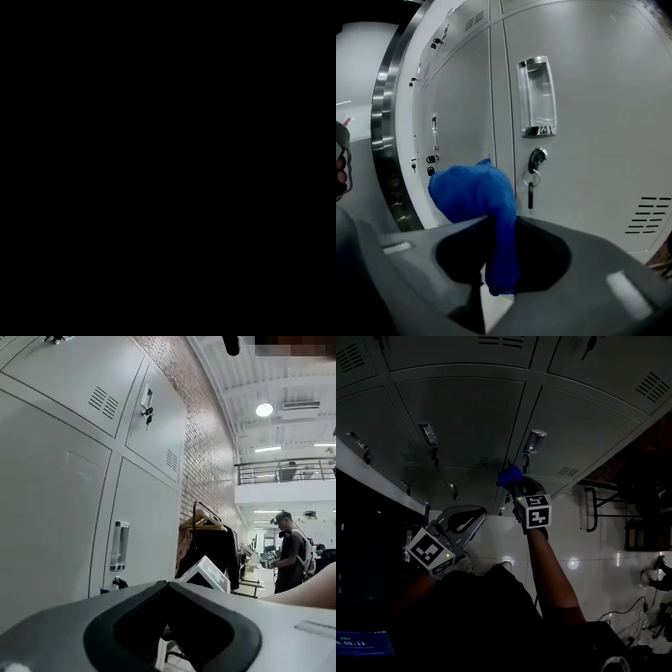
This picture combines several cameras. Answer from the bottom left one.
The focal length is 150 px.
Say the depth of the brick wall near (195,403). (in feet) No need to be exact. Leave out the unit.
7

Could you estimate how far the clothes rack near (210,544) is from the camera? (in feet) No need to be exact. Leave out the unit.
5

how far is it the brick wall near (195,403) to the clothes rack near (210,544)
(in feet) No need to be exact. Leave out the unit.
7

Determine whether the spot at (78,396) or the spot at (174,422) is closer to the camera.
spot at (78,396)

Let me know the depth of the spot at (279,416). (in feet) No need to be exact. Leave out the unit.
12

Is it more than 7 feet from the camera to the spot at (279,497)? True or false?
true

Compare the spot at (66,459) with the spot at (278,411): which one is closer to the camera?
spot at (66,459)

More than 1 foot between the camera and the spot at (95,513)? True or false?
false

